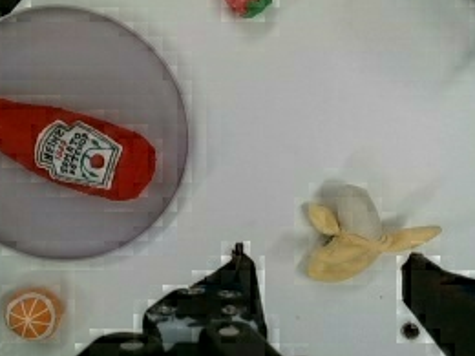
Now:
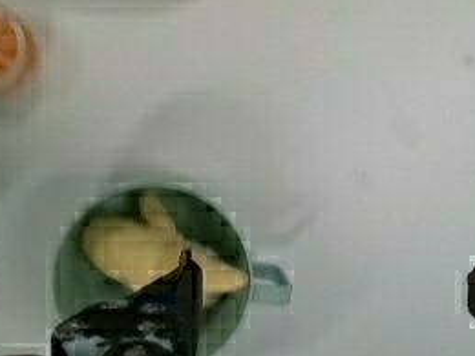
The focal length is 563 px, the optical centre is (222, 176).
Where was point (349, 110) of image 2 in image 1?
out of view
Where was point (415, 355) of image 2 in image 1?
[406, 62]
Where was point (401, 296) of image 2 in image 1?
[388, 28]
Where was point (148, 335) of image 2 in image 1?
on the gripper
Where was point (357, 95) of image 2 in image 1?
out of view
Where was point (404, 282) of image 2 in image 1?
[388, 18]
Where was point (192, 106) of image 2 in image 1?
out of view
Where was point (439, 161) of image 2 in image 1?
out of view
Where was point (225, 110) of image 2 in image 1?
out of view
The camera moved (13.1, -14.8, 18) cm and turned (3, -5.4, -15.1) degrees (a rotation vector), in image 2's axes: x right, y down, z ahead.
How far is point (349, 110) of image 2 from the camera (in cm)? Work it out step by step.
In image 1: out of view, so can't triangulate
Depth ≈ 39.7 cm
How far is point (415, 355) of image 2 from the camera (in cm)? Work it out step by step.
In image 1: (406, 62)
Lens distortion: small
With the camera's turn undone = (406, 62) rotated by (-3, 5.4, 15.1) degrees = (485, 149)
Parallax in y = 149 - 355 = -206 px
Pixels from centre = 149 - 176 = -27 px
Depth = (focal length · move down - pixels from centre · move ahead) / parallax = (563 · (-14.8) - (-27) · 18) / (-206) = (-8332.4 - (-486)) / (-206) = -7846.4 / (-206) = 38.1 cm
